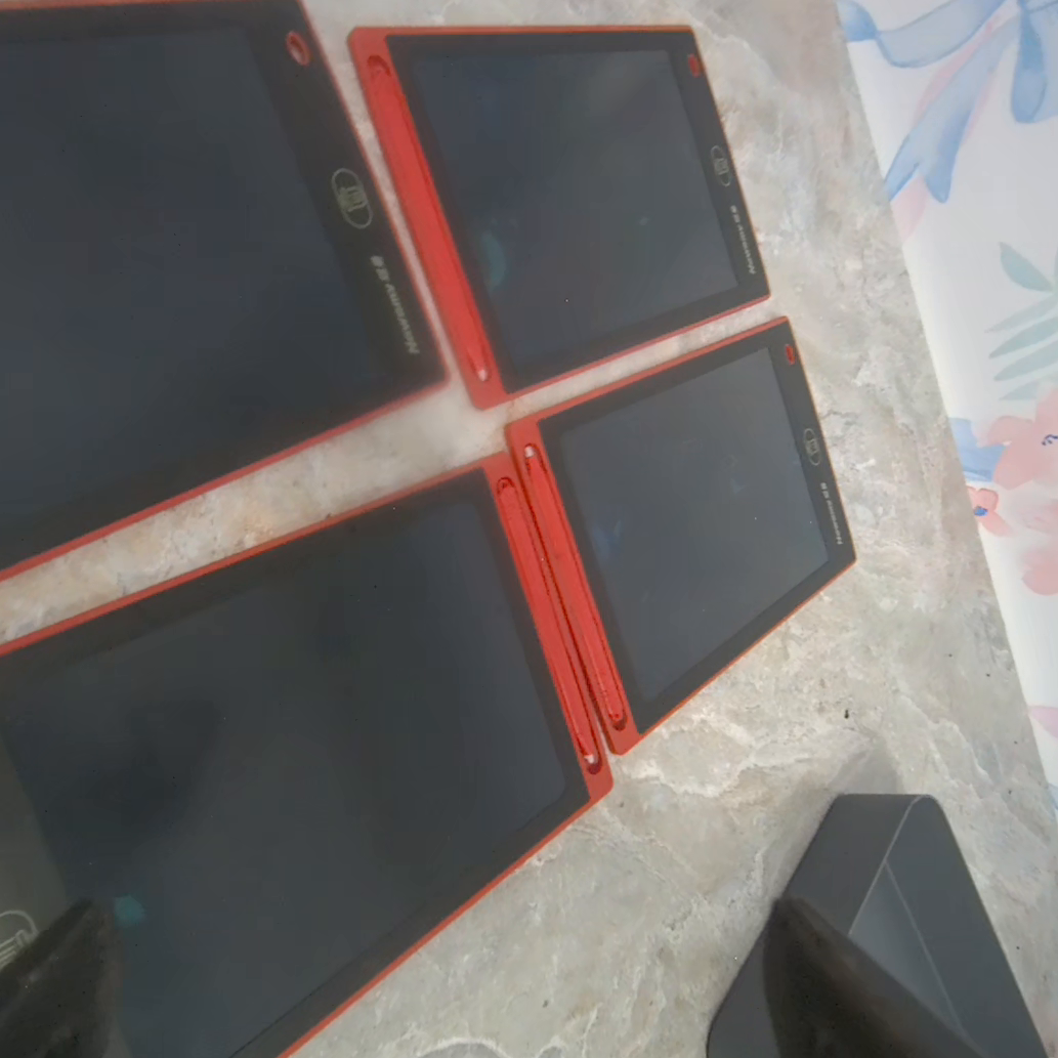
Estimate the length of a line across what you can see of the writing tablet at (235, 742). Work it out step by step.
Real size: about 14.2 cm
Endpoints: (175, 584), (338, 1009)
Apparent size = sqrt((338 - 175)^2 + (1009 - 584)^2) = 455 px
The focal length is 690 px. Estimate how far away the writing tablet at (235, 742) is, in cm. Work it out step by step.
Depth = focal length * real size / apparent size = 690 * 14.2 / 455 = 21.5 cm
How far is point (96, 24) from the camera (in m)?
0.215
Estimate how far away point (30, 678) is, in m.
0.191
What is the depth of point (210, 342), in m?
0.224
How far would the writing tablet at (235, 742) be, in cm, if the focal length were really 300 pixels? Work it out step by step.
Depth = focal length * real size / apparent size = 300 * 14.2 / 455 = 9.4 cm
